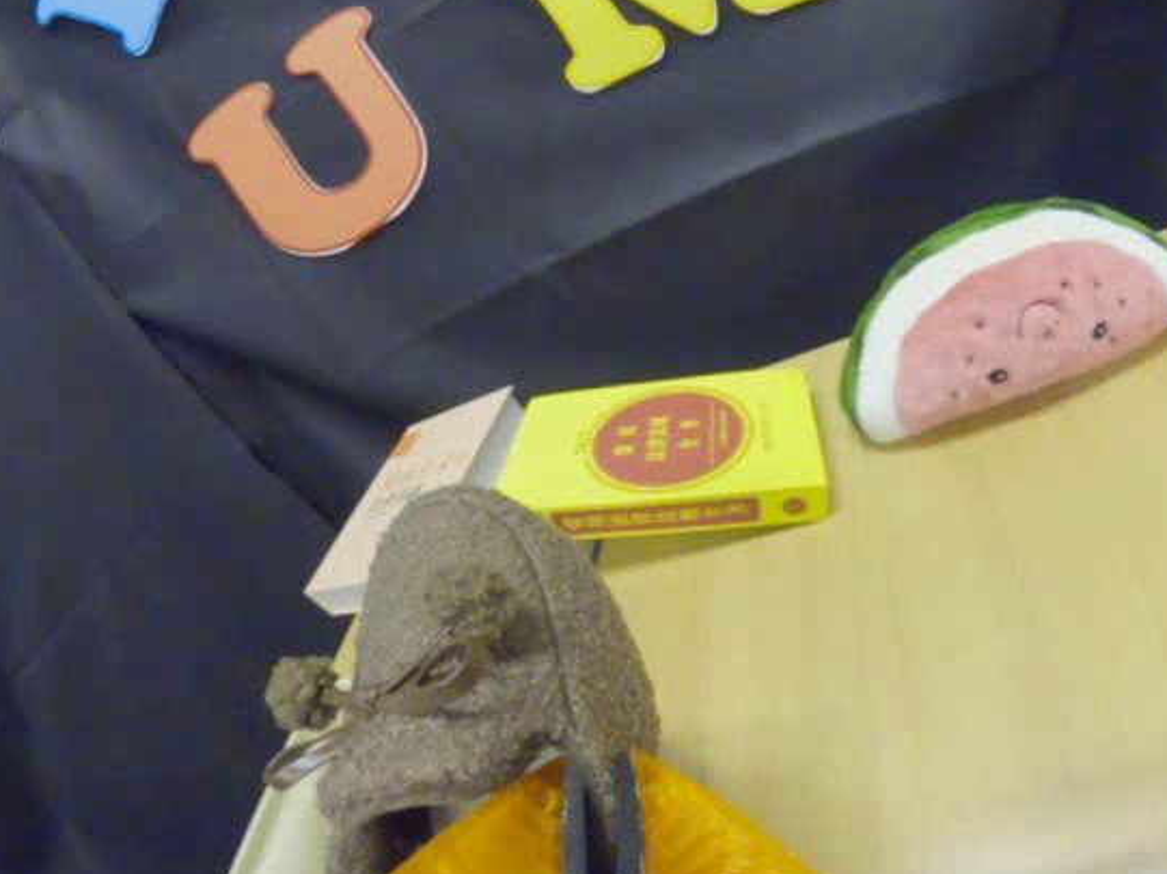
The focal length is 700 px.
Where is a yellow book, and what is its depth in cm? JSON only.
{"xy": [663, 456], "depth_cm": 54.4}
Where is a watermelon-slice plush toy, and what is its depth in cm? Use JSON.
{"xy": [1036, 290], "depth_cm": 42.9}
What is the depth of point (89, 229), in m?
0.749
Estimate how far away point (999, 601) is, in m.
0.381
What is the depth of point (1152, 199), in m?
0.611
